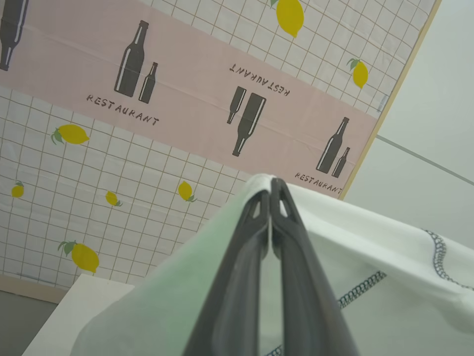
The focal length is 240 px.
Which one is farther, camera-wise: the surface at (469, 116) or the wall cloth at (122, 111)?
surface at (469, 116)
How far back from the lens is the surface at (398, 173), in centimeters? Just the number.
92.7
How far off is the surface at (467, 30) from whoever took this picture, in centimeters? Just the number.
78.4
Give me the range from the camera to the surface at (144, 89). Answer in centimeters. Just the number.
60.6
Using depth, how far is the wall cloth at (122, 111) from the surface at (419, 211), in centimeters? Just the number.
121.0
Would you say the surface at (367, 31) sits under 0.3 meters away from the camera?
nope
